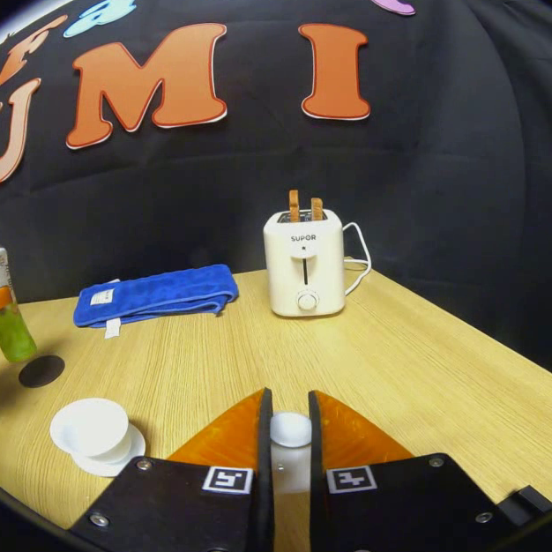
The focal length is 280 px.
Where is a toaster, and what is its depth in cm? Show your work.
Location: (305, 241)
Edges: (266, 266), (343, 260)
Apparent span = √((343 − 266)² + (266 − 260)²) = 77 px
Real span ≈ 12.1 cm
Depth = focal length × real span / apparent span = 280 × 12.1 / 77 = 44.0 cm
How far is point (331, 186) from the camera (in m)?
0.643
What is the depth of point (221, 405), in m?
0.270
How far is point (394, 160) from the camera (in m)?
0.630
